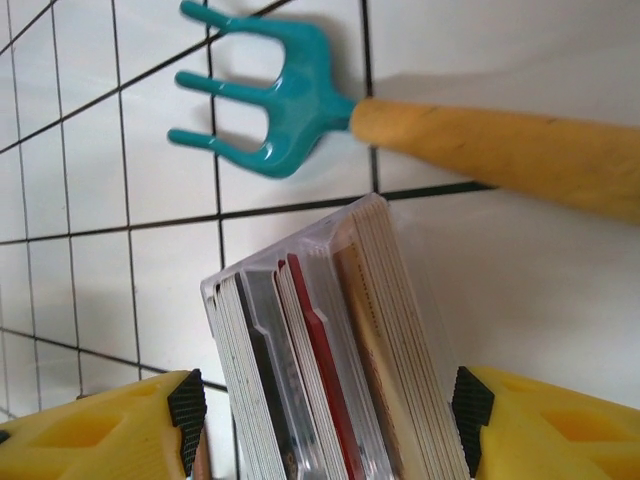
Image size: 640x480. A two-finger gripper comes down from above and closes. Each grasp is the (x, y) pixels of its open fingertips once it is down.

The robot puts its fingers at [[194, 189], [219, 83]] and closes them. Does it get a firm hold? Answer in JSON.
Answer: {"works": false, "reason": "blocked"}

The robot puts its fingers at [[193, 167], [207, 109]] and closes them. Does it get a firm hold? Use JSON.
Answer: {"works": true}

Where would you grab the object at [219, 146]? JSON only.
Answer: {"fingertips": [[186, 127], [263, 170]]}

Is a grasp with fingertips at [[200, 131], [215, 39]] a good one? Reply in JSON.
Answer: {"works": false, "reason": "blocked"}

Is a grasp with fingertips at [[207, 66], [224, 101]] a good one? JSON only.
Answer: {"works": true}

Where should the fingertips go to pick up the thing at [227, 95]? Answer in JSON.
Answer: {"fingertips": [[201, 46], [226, 129]]}

